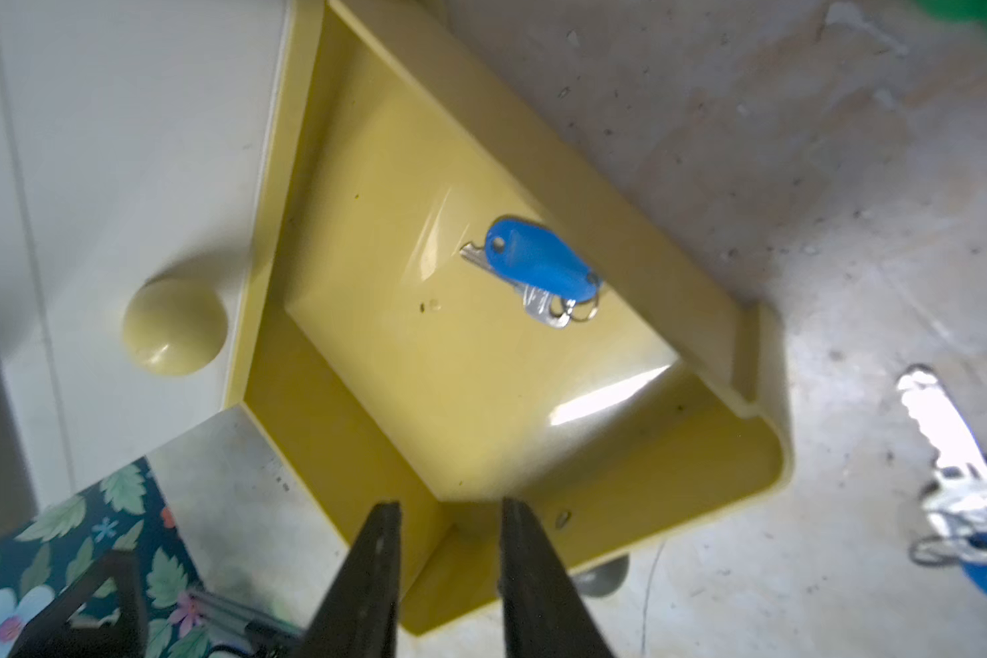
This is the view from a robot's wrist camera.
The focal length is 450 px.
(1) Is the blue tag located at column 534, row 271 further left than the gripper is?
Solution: no
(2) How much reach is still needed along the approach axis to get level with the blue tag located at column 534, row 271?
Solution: roughly 0.091 metres
